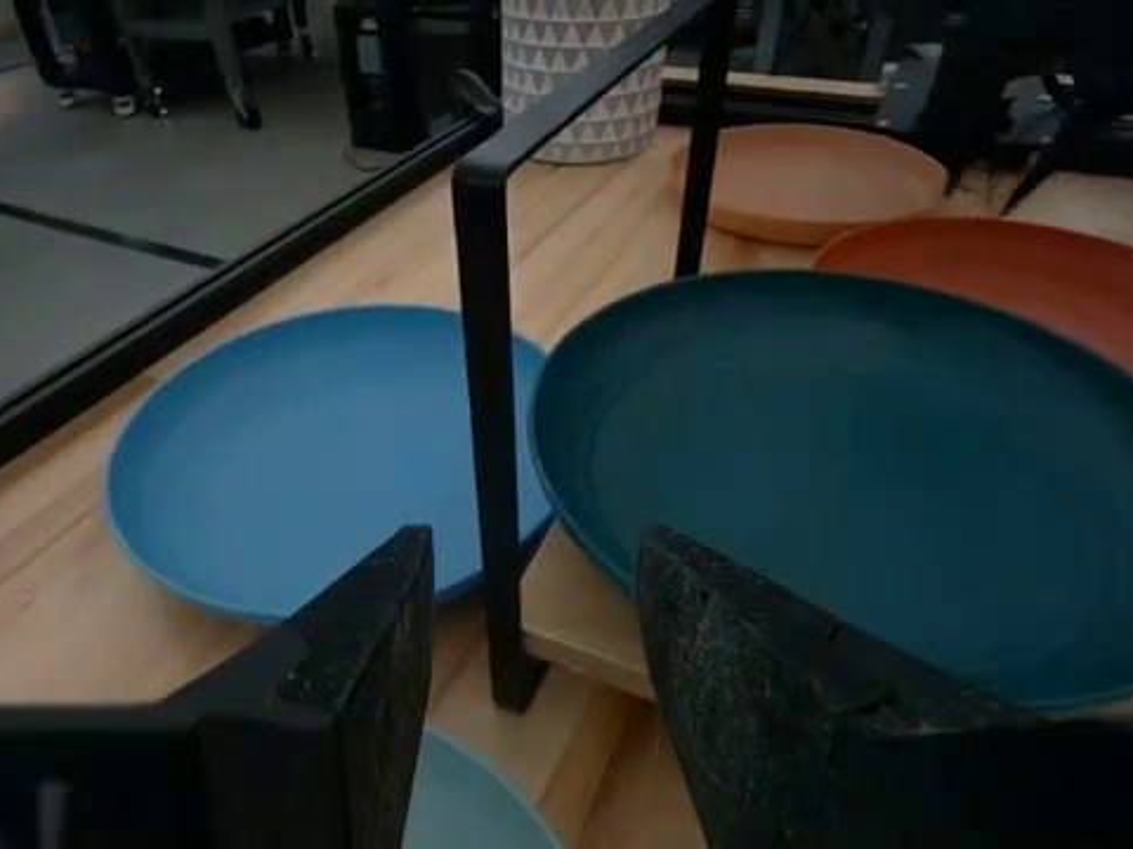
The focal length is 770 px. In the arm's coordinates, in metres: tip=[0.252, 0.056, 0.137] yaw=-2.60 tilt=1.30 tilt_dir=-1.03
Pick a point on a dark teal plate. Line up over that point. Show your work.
Dark teal plate: pixel (874, 472)
Where the gripper would land: below the image
Offset right in the image ≈ 0.123 m
Offset up in the image ≈ 0.122 m
Image right, in the arm's axes = (cos(yaw), sin(yaw)) = (cos(-2.60), sin(-2.60)) = (-0.857, -0.516)
Image up, in the arm's axes = (-sin(yaw), cos(yaw)) = (0.516, -0.857)
Move = offset right * image right + offset up * image up = 0.123 * (-0.857, -0.516) + 0.122 * (0.516, -0.857) = (-0.042, -0.168) m
Goal = tip + move = (0.252, 0.056) + (-0.042, -0.168) = (0.210, -0.112) m
Length of the move = sqrt((-0.042)^2 + (-0.168)^2) = 0.173 m
Already lined up (within 0.02 m)? 0.173 >= 0.02, so no
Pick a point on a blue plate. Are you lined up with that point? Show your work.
Blue plate: pixel (315, 449)
Where the gripper would land: below the image
Offset right in the image ≈ -0.085 m
Offset up in the image ≈ 0.203 m
Image right, in the arm's axes = (cos(yaw), sin(yaw)) = (cos(-2.60), sin(-2.60)) = (-0.857, -0.516)
Image up, in the arm's axes = (-sin(yaw), cos(yaw)) = (0.516, -0.857)
Move = offset right * image right + offset up * image up = -0.085 * (-0.857, -0.516) + 0.203 * (0.516, -0.857) = (0.178, -0.130) m
Goal = tip + move = (0.252, 0.056) + (0.178, -0.130) = (0.430, -0.074) m
Length of the move = sqrt(0.178^2 + (-0.130)^2) = 0.220 m
Lined up (within 0.02 m)? 0.220 >= 0.02, so no
